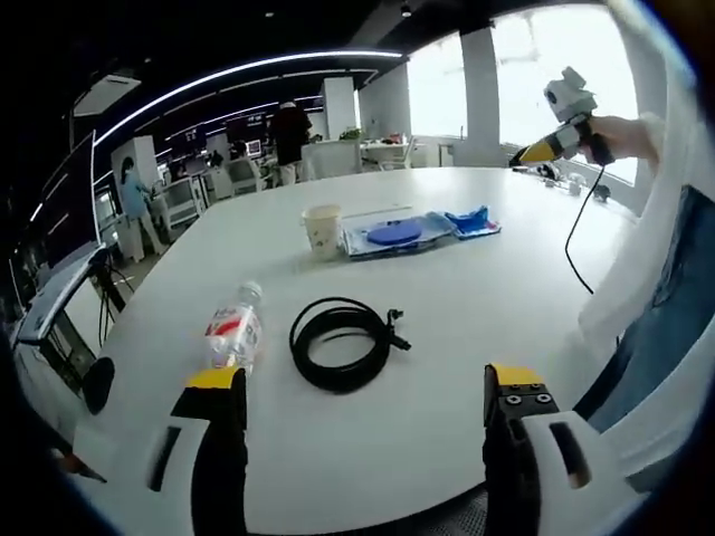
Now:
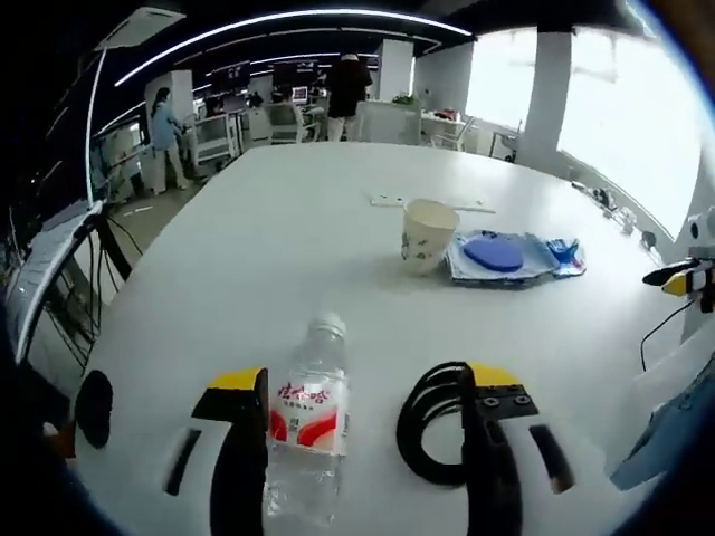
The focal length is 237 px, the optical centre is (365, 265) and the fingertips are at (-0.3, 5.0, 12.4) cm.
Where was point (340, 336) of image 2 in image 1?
[258, 295]
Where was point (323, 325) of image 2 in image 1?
[246, 285]
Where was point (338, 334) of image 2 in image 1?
[256, 293]
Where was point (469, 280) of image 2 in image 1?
[363, 255]
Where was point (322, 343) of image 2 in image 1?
[243, 296]
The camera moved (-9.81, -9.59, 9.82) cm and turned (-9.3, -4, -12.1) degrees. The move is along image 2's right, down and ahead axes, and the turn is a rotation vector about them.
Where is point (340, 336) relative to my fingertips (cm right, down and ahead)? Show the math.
In image 1: (258, 295)
Lens distortion: small
With the camera's turn undone = (258, 295) rotated by (9.3, 4, 12.1) degrees = (277, 236)
Shift in y = 236 − 336 = -100 px
Pixels from centre = 236 − 265 = -29 px
Depth = (focal length × move down − pixels from centre × move ahead) / shift = (237 × (-9.59) − (-29) × 9.82) / (-100) = (-2272.83 − (-284.78)) / (-100) = -1988.05 / (-100) = 19.9 cm
Right of the camera ≈ -2.2 cm
Down from the camera ≈ 6.1 cm
From the fingertips = (right, down, depth) − fingertips = (-2.2, 6.1, 19.9) − (-0.3, 5.0, 12.4) = (-1.9, 1.1, 7.5) cm
Would closing now pinch that exact spot? no
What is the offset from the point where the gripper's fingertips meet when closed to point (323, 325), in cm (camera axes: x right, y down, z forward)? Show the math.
In image 1: (246, 285)
Lens distortion: small
With the camera's turn undone = (246, 285) rotated by (9.3, 4, 12.1) degrees = (268, 224)
Shift in y = 224 − 325 = -101 px
Pixels from centre = 224 − 265 = -41 px
Depth = (focal length × move down − pixels from centre × move ahead) / shift = (237 × (-9.59) − (-41) × 9.82) / (-101) = (-2272.83 − (-402.62)) / (-101) = -1870.21 / (-101) = 18.5 cm
Right of the camera ≈ -3.4 cm
Down from the camera ≈ 4.8 cm
From the fingertips = (right, down, depth) − fingertips = (-3.4, 4.8, 18.5) − (-0.3, 5.0, 12.4) = (-3.1, -0.2, 6.1) cm
Would closing now pinch that exact spot? no
